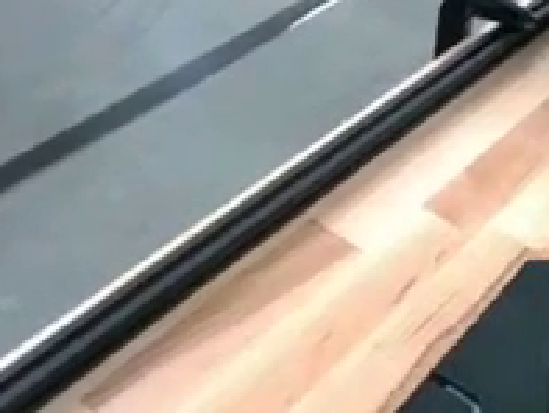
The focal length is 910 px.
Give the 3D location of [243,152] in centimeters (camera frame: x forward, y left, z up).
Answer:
(197.1, 5.6, 11.7)

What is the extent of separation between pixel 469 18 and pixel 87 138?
141.0 centimetres

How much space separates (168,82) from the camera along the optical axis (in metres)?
2.168

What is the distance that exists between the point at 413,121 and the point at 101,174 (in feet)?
4.516

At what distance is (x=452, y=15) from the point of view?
0.732 m

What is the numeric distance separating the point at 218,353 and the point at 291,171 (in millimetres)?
137

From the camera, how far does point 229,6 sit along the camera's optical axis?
94.33 inches

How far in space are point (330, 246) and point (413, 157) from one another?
0.100 metres

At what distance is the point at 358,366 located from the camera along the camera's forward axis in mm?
498

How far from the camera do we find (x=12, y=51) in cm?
230.1

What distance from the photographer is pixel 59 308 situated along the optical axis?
168.9 centimetres

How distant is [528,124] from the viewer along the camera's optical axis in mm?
638

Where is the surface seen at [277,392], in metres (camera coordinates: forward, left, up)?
(0.491, -0.004, -0.096)

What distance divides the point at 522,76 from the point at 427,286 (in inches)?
9.12

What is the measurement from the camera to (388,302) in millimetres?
527

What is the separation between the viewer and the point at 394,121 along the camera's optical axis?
0.635 m

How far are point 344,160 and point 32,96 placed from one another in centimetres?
167.2

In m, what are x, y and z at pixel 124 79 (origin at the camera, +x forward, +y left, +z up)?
(2.188, 0.331, 0.294)
